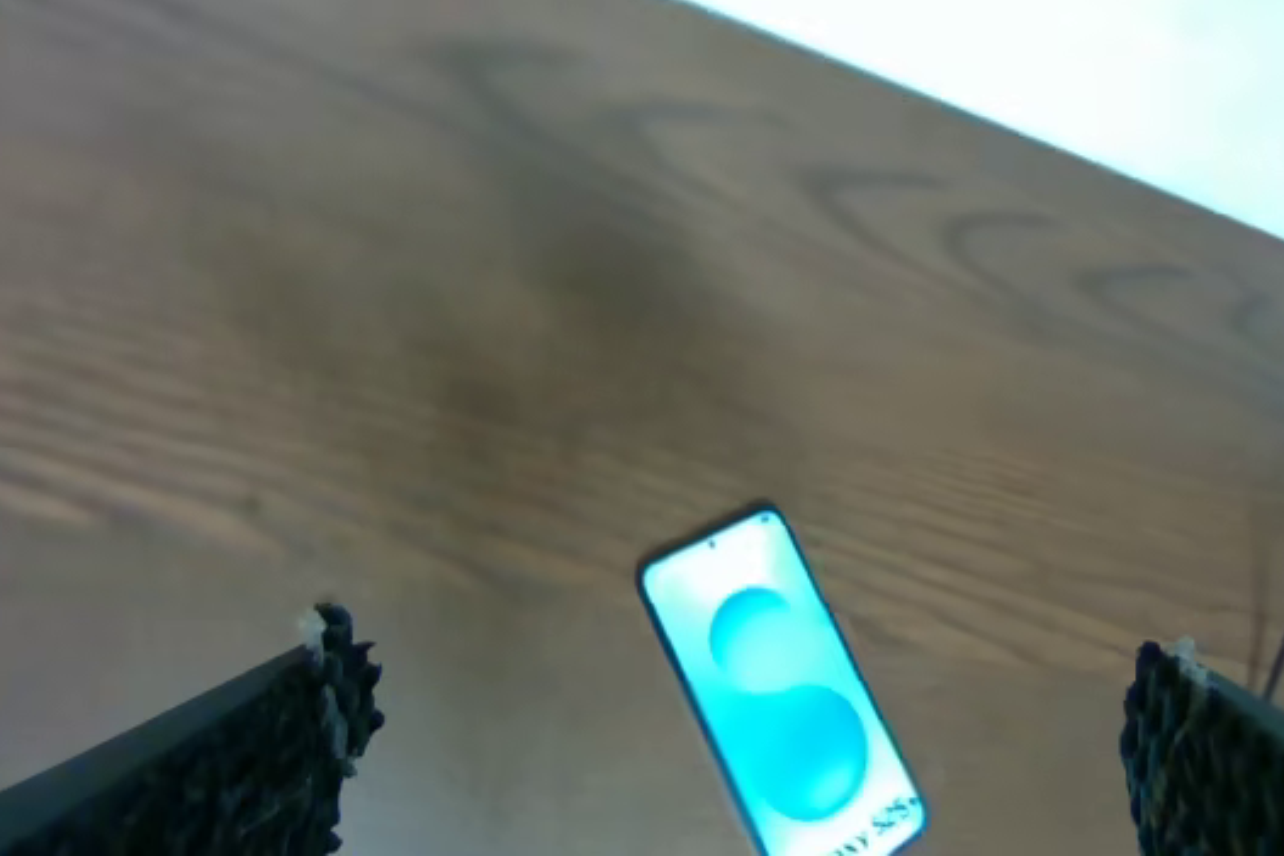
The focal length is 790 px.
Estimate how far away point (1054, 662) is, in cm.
40.7
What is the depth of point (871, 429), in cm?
41.2
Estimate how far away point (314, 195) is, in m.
0.343
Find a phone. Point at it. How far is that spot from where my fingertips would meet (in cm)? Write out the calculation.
Where the fingertips would meet: at (745, 698), depth ≈ 9.5 cm
Phone: at (825, 791), depth ≈ 33.3 cm
Ahead = object depth − fingertip depth = 33.3 − 9.5 = 23.8 cm
Right of the fingertips ≈ 3.1 cm
Down from the fingertips ≈ 12.4 cm
Total distance = √(ahead² + right² + down²) = √(23.8² + 3.1² + 12.4²) = 27.0 cm
